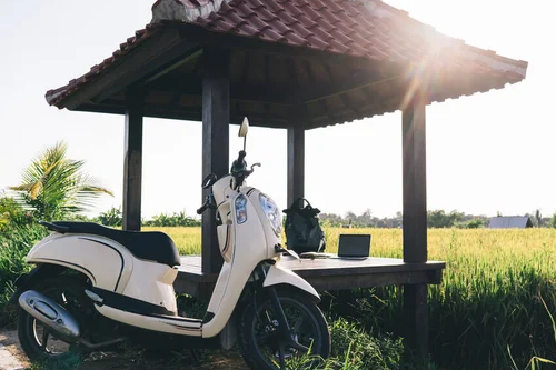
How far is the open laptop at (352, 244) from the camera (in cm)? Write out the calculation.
Edges: (338, 245), (370, 245)
Physical size ≈ 33.6 cm
Size in the image = 370 - 338 = 32 px
Focal length ≈ 680 px
Distance = focal length * physical size / size in the image = 680 * 33.6 / 32 = 714.0 cm
